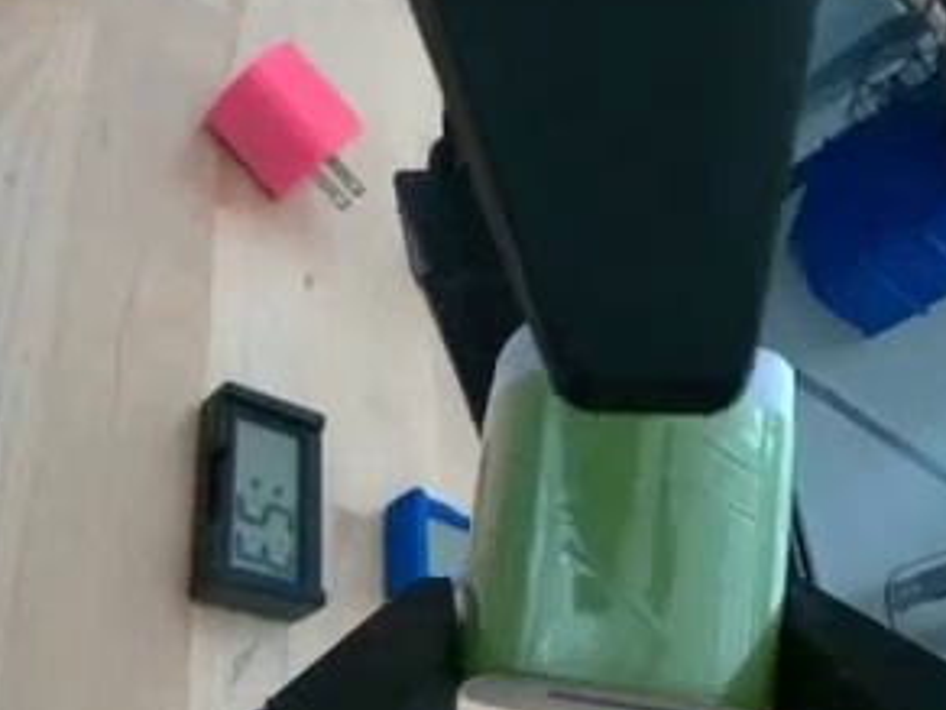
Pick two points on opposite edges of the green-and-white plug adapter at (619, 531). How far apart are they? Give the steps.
Real span ~ 2.6 cm
Opposite edges: (475, 515), (788, 551)
Span in pixels = sqrt((788 - 475)**2 + (551 - 515)**2) = 315 px
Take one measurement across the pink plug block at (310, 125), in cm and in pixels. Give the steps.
Real span ~ 4.0 cm
Opposite edges: (253, 177), (342, 97)
Span in pixels = sqrt((342 - 253)**2 + (177 - 97)**2) = 120 px
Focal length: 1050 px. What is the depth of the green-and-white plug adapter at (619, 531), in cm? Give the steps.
Distance = focal length * real span / span in pixels = 1050 * 2.6 / 315 = 8.7 cm
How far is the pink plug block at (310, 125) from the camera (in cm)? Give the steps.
Distance = focal length * real span / span in pixels = 1050 * 4.0 / 120 = 35.0 cm
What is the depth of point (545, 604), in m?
0.08
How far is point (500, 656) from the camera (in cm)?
8.3
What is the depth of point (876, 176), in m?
3.06
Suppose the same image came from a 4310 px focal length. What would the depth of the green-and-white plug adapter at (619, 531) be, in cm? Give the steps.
Distance = focal length * real span / span in pixels = 4310 * 2.6 / 315 = 35.6 cm
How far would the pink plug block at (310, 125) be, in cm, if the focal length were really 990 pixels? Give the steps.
Distance = focal length * real span / span in pixels = 990 * 4.0 / 120 = 33.0 cm
